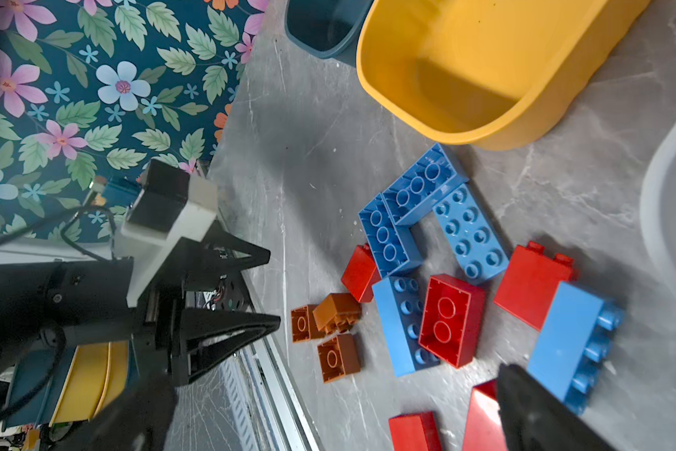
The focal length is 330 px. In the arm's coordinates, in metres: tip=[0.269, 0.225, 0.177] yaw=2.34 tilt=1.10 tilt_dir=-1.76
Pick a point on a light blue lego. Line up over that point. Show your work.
Light blue lego: pixel (572, 347)
Spot straight below the gripper: (534, 354)
Error right in the image ≈ 0.027 m
Error up in the image ≈ 0.005 m
Image right, in the arm's axes = (cos(yaw), sin(yaw)) = (cos(2.34), sin(2.34)) = (-0.696, 0.718)
Image up, in the arm's axes = (-sin(yaw), cos(yaw)) = (-0.718, -0.696)
Move = error right × image right + error up × image up = 0.027 × (-0.696, 0.718) + 0.005 × (-0.718, -0.696) = (-0.022, 0.016) m
Goal = tip + move = (0.269, 0.225) + (-0.022, 0.016) = (0.247, 0.241) m
Distance to move = √((-0.022)² + 0.016²) = 0.027 m
Lined up before moving (within 0.02 m)? 0.027 ≥ 0.02, so no
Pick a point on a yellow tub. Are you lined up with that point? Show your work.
Yellow tub: pixel (478, 61)
Spot straight below the gripper: (534, 354)
Error right in the image ≈ 0.001 m
Error up in the image ≈ 0.197 m
Image right, in the arm's axes = (cos(yaw), sin(yaw)) = (cos(2.34), sin(2.34)) = (-0.696, 0.718)
Image up, in the arm's axes = (-sin(yaw), cos(yaw)) = (-0.718, -0.696)
Move = error right × image right + error up × image up = 0.001 × (-0.696, 0.718) + 0.197 × (-0.718, -0.696) = (-0.142, -0.136) m
Goal = tip + move = (0.269, 0.225) + (-0.142, -0.136) = (0.127, 0.089) m
Distance to move = √((-0.142)² + (-0.136)²) = 0.197 m
Lined up (within 0.02 m)? 0.197 ≥ 0.02, so no
